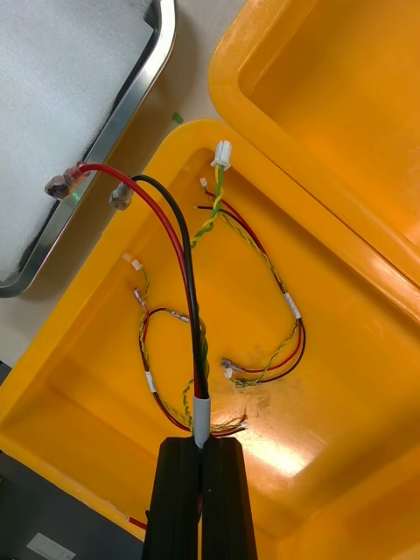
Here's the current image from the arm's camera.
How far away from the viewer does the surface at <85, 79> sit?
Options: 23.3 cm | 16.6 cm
23.3 cm
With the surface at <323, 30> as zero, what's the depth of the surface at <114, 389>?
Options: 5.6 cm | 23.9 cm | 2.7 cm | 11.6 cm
11.6 cm
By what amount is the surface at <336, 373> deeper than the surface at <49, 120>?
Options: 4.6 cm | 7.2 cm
4.6 cm
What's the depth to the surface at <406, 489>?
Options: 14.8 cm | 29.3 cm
29.3 cm
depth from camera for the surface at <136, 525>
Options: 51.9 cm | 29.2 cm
29.2 cm
